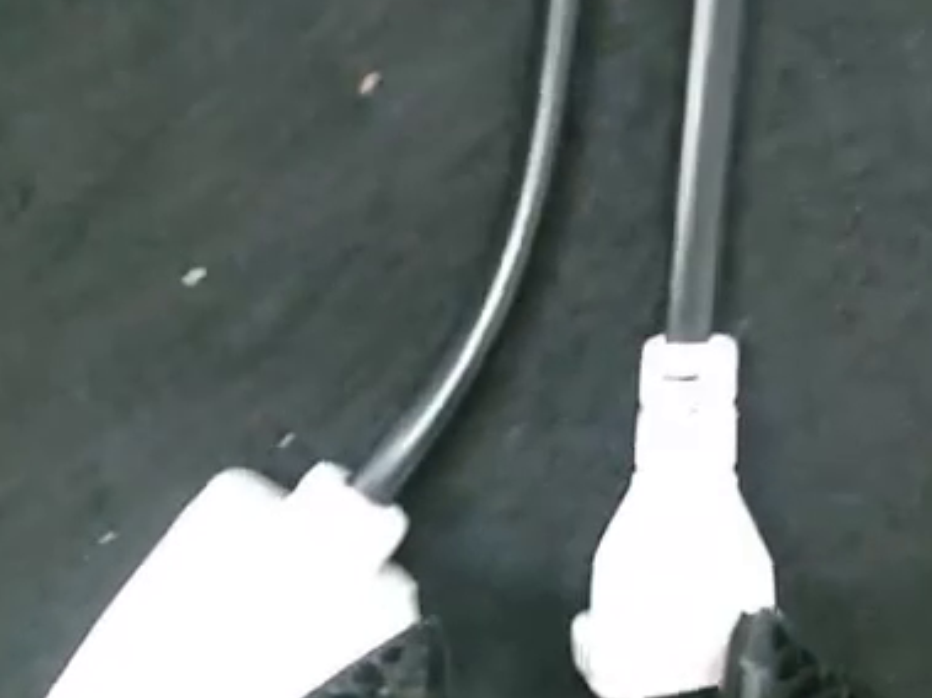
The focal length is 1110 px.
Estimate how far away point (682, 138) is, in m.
0.11
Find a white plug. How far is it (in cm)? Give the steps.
Position in the image: (684, 564)
Endpoints: (603, 539), (772, 582)
Apparent span = sqrt((772 - 603)^2 + (582 - 539)^2) = 174 px
Actual span: about 2.0 cm
Distance = focal length * actual span / apparent span = 1110 * 2.0 / 174 = 12.8 cm
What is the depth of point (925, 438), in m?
0.12
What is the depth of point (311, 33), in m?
0.11
